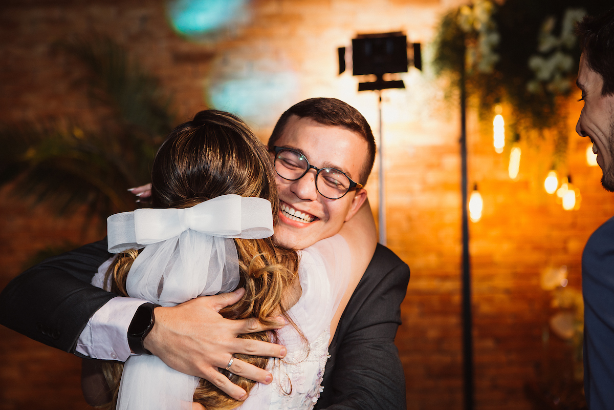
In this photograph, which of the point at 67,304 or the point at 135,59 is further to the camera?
the point at 135,59

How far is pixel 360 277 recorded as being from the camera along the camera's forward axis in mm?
1284

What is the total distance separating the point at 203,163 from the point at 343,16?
2.81 metres

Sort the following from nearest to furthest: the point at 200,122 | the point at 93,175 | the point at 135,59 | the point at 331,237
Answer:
the point at 200,122 < the point at 331,237 < the point at 93,175 < the point at 135,59

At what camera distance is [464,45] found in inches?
119

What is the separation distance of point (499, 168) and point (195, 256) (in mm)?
3018

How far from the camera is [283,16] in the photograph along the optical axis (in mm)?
3291

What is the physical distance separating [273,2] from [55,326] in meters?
3.04

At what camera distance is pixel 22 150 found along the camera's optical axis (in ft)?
8.68

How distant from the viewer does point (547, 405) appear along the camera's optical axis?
2.89m

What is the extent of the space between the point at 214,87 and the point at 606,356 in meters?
3.16

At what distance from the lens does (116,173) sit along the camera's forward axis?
9.30ft

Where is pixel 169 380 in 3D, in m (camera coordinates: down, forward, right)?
(0.40, 0.92, -0.32)

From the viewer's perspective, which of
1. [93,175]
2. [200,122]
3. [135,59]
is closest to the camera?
[200,122]

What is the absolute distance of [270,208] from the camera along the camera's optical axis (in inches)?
36.3

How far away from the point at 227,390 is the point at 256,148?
57 centimetres

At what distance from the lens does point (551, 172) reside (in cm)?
295

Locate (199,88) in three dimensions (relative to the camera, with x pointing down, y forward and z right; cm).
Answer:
(-98, 335, -91)

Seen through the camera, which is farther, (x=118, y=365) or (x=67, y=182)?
(x=67, y=182)

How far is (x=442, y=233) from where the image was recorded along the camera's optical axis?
3.29 meters

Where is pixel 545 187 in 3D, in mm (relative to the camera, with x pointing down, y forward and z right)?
(-130, 3014, 1806)

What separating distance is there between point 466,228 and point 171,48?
2865mm

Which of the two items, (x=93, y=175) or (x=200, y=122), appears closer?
(x=200, y=122)
